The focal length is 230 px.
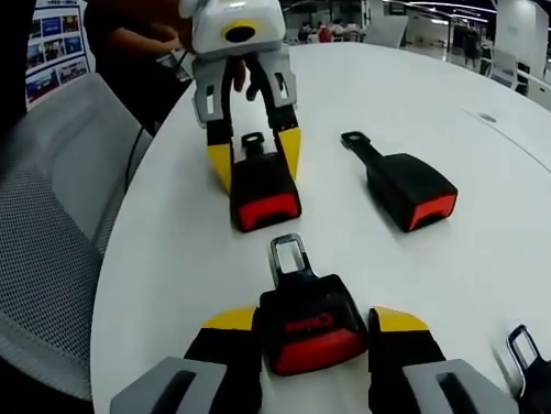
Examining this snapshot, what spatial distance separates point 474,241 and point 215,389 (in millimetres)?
196

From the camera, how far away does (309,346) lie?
0.094 meters

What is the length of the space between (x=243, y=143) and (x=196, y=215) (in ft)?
0.411

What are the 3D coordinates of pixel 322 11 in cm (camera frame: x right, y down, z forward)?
(109.5, -547.8, 470.0)

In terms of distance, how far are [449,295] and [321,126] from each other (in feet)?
0.882

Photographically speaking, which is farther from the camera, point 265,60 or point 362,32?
point 362,32

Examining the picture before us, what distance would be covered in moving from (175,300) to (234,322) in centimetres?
8.4

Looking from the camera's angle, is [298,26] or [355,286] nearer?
[355,286]

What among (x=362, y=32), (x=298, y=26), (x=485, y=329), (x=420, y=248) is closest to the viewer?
(x=485, y=329)

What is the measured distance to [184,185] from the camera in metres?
0.260

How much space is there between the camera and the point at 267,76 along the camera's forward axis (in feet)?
0.632

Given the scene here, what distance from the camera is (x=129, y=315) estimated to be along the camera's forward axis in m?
0.145

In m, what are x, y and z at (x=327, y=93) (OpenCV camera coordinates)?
(0.100, -0.233, 0.426)

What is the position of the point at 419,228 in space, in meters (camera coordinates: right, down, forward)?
(0.110, 0.017, 0.154)

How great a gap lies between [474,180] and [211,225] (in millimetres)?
274

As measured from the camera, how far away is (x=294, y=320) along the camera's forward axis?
10.3 cm

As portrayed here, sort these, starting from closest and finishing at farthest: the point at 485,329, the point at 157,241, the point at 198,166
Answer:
the point at 485,329
the point at 157,241
the point at 198,166

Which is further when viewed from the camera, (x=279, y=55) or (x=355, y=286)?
(x=279, y=55)

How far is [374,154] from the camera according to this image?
0.731 feet

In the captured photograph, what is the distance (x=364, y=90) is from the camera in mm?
417

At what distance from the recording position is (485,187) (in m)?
0.170

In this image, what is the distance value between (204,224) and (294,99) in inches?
5.56

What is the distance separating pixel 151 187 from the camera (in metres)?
0.276
